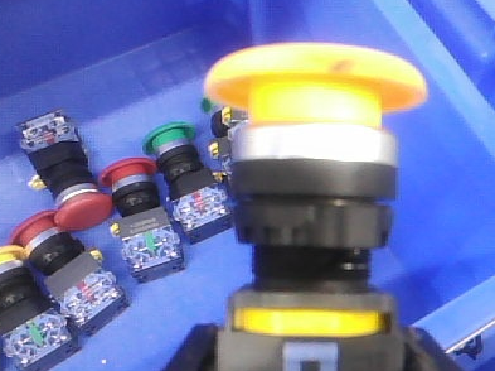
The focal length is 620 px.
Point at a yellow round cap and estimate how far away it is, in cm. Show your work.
Pixel: (294, 82)
Edge pixels: (206, 82), (425, 86)
Span in the image = √((425 − 206)² + (86 − 82)²) = 219 px
Real span ≈ 3.7 cm
Distance = focal length × real span / span in the image = 620 × 3.7 / 219 = 10.5 cm
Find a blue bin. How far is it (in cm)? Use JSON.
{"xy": [111, 38], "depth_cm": 45.8}
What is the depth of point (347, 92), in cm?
9.9
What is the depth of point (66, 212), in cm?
39.4
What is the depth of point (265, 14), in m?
0.442
